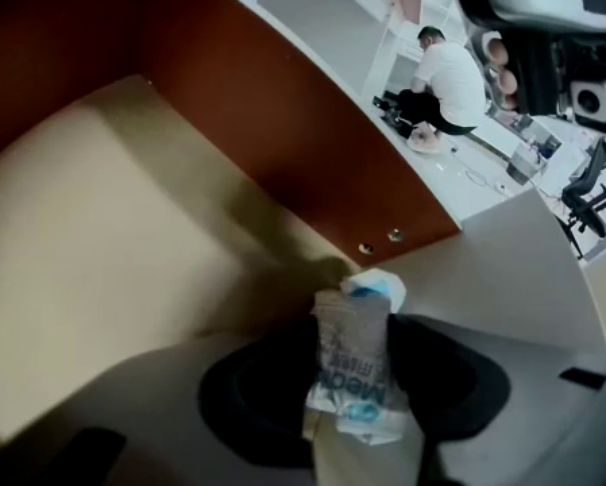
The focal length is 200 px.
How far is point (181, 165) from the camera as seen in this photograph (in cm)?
13.0

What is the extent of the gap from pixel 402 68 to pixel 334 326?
2538 mm

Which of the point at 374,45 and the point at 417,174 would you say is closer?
the point at 417,174

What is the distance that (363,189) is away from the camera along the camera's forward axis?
117mm

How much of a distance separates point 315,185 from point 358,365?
4.19 inches

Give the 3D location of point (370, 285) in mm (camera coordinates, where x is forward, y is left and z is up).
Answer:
(109, -37, -25)

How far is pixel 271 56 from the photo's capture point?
82 mm

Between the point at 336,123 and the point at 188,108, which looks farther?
the point at 188,108

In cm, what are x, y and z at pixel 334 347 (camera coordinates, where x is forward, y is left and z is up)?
(9.7, -1.4, -5.3)

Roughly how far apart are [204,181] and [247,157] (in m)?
0.034

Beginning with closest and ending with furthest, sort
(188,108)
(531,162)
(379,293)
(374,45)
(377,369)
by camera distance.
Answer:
(377,369) → (379,293) → (188,108) → (374,45) → (531,162)

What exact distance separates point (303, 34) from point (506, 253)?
0.703m

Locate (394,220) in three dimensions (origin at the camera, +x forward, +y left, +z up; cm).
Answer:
(12.3, -6.0, 1.4)

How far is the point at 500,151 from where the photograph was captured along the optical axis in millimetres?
2113

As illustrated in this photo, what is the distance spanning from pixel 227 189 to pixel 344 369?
131 mm

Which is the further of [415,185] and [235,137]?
[235,137]

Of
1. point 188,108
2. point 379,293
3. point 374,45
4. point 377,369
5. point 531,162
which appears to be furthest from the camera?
point 531,162

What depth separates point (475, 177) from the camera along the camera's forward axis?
129.2cm

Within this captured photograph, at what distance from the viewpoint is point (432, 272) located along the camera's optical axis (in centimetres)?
11.0

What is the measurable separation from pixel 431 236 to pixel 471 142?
9.926 ft

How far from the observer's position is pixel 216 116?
12.3cm

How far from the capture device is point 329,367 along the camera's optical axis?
9.3 cm

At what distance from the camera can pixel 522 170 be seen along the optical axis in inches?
61.60
